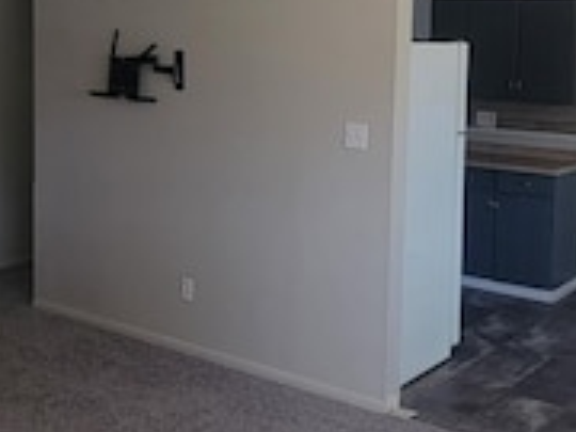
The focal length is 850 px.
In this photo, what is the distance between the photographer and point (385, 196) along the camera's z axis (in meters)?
3.59

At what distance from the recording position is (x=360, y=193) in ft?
12.1

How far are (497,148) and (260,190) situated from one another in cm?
254

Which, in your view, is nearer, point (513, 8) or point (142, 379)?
point (142, 379)

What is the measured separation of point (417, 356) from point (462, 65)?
1.45m

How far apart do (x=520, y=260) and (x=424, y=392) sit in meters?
1.79

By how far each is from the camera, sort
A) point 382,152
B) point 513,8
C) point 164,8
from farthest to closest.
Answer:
point 513,8 → point 164,8 → point 382,152

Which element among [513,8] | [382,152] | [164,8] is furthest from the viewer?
[513,8]

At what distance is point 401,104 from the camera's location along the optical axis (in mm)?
3485

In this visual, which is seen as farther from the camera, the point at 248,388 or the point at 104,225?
the point at 104,225

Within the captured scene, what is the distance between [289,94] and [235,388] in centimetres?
134

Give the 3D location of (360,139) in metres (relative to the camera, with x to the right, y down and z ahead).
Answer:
(0.32, -0.34, 3.63)

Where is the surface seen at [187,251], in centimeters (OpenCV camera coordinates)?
(-48, 16, 437)

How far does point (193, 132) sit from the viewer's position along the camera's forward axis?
13.9 ft

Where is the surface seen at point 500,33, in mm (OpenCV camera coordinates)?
(1480, -1262, 5670)

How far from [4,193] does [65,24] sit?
1.66 metres

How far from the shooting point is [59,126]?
489 centimetres

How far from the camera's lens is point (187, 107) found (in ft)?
13.9

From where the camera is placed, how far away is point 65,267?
5.00m

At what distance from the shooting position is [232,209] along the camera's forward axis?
4.14 meters

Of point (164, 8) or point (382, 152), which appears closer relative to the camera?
point (382, 152)

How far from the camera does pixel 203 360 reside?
4.34 m

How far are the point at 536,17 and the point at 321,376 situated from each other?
2.97m
